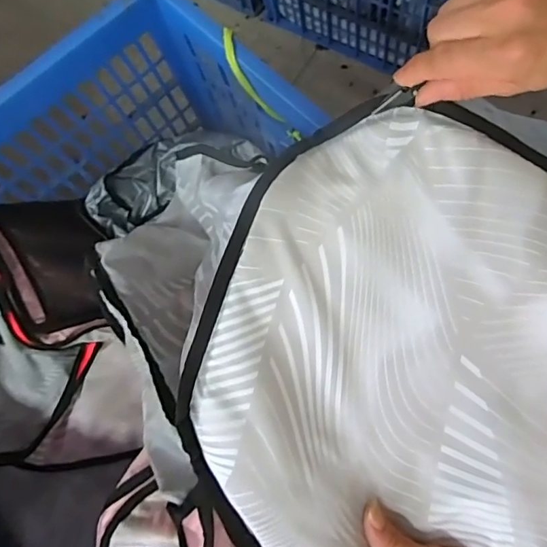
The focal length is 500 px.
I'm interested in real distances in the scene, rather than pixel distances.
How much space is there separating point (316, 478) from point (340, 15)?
1.12 metres

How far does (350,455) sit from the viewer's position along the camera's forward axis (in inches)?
15.74

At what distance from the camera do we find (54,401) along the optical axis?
2.763ft

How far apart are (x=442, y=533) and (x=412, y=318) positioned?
0.554 feet

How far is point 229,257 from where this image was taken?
1.237 ft

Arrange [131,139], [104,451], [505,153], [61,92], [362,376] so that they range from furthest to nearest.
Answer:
[131,139] > [104,451] > [61,92] > [362,376] > [505,153]

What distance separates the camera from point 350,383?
396 millimetres

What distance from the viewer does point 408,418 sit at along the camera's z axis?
39.8 cm

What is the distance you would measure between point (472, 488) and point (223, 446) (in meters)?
0.19

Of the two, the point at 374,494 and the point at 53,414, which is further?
the point at 53,414

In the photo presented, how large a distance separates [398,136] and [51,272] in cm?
68.1

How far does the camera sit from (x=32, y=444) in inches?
32.84

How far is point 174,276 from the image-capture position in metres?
0.53

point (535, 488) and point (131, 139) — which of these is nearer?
point (535, 488)

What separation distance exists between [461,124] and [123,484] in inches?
18.41

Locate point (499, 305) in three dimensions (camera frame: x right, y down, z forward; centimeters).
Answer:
(17.6, 2.4, 37.1)

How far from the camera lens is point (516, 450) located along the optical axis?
37.5cm

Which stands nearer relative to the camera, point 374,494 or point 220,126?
point 374,494

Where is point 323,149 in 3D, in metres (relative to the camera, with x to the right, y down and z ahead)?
(0.041, -0.098, 0.382)

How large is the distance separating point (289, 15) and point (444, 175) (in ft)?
3.64

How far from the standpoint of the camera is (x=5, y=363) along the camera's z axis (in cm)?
83.5

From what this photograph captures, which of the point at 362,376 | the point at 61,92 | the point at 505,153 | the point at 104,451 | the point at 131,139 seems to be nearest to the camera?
the point at 505,153

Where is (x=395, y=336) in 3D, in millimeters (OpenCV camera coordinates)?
(98, 48, 389)
